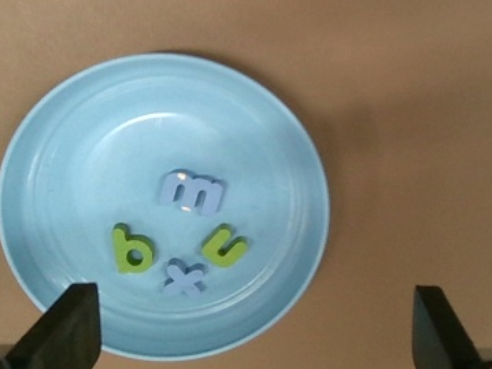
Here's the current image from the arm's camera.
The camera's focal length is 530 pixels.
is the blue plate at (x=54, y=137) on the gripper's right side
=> no
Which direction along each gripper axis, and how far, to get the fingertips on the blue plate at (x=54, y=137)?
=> 5.2 inches left, 1.3 inches up, 6.4 inches forward
